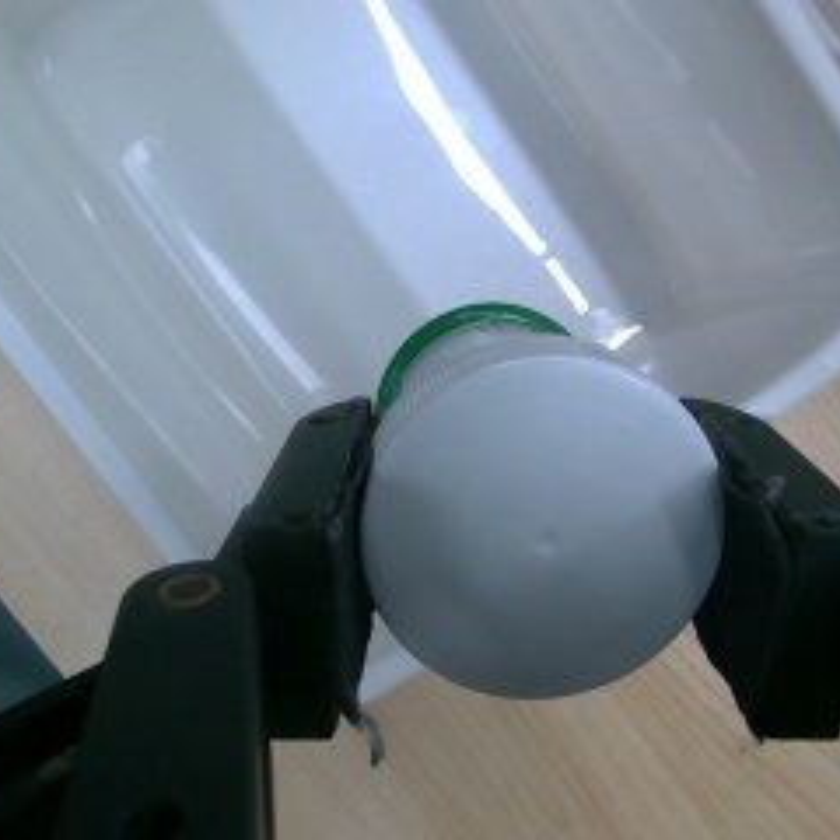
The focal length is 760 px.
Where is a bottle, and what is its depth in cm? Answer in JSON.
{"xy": [530, 533], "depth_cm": 8.5}
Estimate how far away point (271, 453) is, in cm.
29.1
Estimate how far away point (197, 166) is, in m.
0.28
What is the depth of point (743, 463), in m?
0.09
